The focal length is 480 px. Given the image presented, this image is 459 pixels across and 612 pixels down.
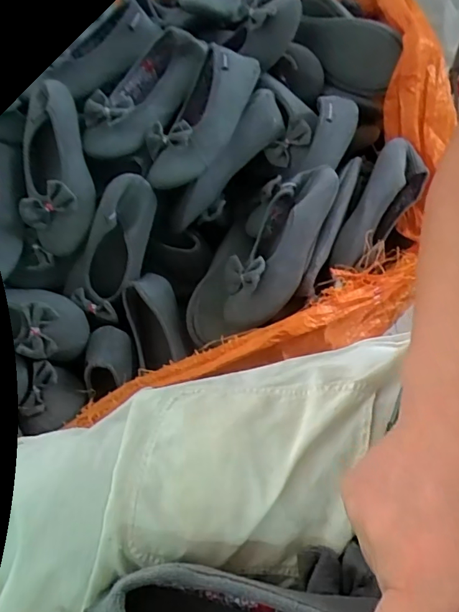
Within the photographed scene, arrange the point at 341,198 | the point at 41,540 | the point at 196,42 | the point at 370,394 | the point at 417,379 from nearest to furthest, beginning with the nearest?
the point at 417,379 < the point at 41,540 < the point at 370,394 < the point at 341,198 < the point at 196,42

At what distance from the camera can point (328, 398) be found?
1.088 feet

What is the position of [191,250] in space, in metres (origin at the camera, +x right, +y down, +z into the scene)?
(-0.058, -0.084, 0.738)

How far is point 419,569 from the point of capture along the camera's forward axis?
0.648 feet

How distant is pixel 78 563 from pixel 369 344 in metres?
0.258

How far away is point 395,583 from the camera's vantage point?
0.203 m

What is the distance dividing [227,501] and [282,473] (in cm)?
3.9

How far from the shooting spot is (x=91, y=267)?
677 millimetres

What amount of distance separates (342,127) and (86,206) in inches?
15.25

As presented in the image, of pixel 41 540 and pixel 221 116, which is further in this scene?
pixel 221 116

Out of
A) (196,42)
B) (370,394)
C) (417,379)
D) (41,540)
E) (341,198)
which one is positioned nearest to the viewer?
(417,379)

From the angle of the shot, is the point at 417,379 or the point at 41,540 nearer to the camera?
the point at 417,379

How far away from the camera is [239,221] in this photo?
0.784 meters

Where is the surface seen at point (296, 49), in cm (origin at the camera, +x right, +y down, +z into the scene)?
(11.0, -42.1, 79.0)

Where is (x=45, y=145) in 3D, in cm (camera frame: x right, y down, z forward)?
(-24.5, -21.4, 64.0)

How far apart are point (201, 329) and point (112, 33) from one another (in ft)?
1.837

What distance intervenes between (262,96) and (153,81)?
192 mm

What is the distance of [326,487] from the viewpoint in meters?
0.311

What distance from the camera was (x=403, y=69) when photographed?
681 millimetres

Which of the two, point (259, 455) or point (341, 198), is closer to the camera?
point (259, 455)

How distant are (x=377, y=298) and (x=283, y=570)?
1.126 ft

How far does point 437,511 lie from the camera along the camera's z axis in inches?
8.06

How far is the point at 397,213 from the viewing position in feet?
2.291
